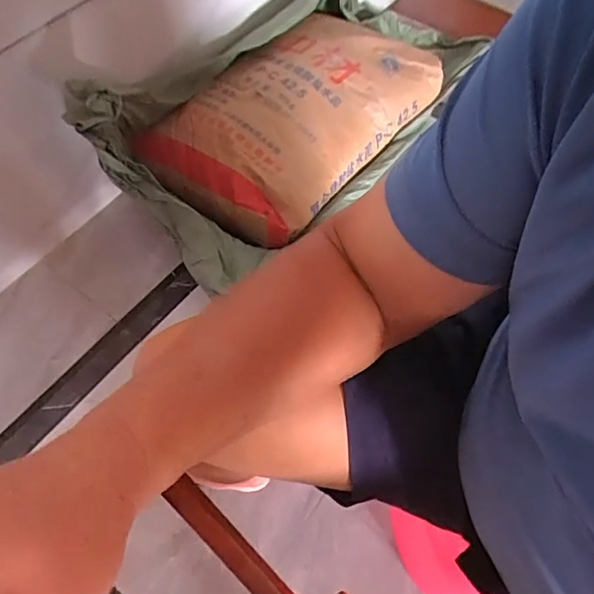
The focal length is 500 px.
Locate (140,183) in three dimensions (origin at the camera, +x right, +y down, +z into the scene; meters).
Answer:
(-0.269, -0.195, 0.843)

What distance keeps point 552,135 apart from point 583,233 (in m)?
0.04

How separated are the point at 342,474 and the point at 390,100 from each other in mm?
916

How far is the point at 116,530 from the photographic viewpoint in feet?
0.64

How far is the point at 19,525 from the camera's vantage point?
0.562ft

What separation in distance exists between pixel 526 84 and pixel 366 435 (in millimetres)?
275

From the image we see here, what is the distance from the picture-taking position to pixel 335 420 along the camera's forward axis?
0.39m

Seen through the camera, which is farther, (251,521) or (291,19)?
(291,19)

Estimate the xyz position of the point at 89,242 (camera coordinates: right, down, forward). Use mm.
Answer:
(-436, -115, 1034)

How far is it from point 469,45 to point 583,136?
124.8 cm

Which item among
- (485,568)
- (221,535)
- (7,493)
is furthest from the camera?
(221,535)

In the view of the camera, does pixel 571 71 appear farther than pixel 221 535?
No

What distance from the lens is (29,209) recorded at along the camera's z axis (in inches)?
41.22

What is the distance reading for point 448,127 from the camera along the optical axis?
0.905 feet

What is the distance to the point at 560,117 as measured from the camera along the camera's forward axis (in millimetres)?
213

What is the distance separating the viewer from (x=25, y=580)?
165mm

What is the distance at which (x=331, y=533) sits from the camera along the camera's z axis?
0.82m

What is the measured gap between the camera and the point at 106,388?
3.058 ft

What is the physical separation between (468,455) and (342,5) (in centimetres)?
118.8

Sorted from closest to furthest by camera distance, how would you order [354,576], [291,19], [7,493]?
1. [7,493]
2. [354,576]
3. [291,19]

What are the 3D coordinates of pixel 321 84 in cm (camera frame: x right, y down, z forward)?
(5.1, -44.9, 104.6)

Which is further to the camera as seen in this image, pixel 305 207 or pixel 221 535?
pixel 305 207

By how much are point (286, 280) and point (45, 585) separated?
0.703ft
